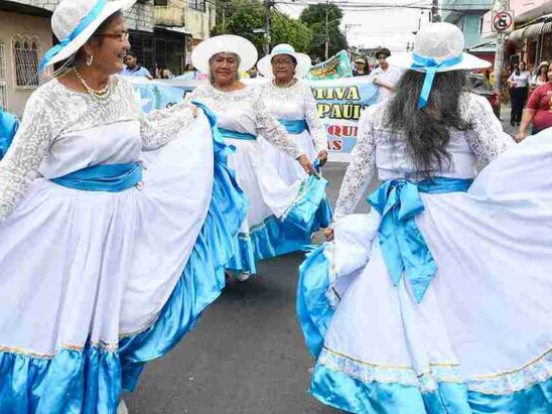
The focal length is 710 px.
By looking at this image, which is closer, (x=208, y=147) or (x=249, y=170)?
(x=208, y=147)

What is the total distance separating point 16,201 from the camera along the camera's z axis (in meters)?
2.65

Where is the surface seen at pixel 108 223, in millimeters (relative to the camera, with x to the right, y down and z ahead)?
(-692, 66, 2860)

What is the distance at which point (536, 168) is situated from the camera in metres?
2.81

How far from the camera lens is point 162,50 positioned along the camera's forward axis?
121 ft

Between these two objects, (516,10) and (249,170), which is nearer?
(249,170)

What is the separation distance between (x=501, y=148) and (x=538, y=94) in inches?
216

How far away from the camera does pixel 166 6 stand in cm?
3525

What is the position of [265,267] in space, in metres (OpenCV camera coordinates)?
(-0.10, 0.52, 6.02)

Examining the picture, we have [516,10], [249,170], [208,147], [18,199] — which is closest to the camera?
[18,199]

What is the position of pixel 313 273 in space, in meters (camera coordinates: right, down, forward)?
(0.16, 0.29, 3.06)

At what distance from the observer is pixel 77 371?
8.76ft

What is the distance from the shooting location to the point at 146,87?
31.0ft

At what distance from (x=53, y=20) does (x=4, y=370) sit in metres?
1.38

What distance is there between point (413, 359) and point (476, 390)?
26 cm

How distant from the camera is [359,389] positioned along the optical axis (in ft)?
9.35

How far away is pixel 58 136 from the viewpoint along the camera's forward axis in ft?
8.96

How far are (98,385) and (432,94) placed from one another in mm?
1835

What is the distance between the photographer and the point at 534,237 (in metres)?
2.79

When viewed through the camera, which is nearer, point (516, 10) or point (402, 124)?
point (402, 124)

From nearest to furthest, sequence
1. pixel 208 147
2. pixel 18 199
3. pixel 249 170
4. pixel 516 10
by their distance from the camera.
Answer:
pixel 18 199 < pixel 208 147 < pixel 249 170 < pixel 516 10

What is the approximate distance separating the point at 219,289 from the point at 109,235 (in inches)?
22.6

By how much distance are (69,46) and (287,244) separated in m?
3.31
